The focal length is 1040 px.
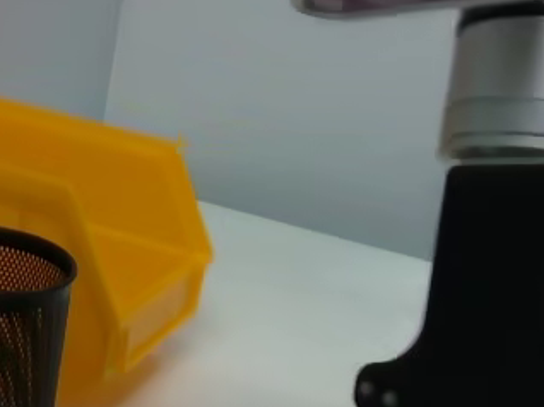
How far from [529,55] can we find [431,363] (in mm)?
96

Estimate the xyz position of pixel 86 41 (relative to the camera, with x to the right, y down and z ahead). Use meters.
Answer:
(-0.165, -0.144, 0.919)

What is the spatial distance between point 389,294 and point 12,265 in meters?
0.41

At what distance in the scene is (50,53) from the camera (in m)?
0.86

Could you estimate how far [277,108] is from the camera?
0.99 meters

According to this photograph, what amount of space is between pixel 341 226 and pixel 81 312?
0.54 metres

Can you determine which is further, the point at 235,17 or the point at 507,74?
the point at 235,17

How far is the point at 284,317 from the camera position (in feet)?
2.34

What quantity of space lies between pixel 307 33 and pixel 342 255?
0.22m

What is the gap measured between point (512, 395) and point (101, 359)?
0.24m

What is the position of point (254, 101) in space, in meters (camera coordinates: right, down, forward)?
(-0.017, -0.096, 0.987)

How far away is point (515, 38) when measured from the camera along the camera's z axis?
0.32 meters

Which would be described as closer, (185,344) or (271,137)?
(185,344)

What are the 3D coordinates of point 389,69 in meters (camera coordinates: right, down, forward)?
(0.105, -0.121, 0.964)

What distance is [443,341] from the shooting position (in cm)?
32.3

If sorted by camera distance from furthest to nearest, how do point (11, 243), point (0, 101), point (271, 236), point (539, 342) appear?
point (271, 236) → point (0, 101) → point (11, 243) → point (539, 342)

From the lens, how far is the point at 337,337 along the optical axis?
696 mm

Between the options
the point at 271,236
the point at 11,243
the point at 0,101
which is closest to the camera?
the point at 11,243

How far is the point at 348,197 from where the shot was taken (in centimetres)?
100.1

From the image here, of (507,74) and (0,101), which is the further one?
(0,101)

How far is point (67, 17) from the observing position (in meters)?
0.87

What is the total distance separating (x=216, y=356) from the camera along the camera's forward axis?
627mm

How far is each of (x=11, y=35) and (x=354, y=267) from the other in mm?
328
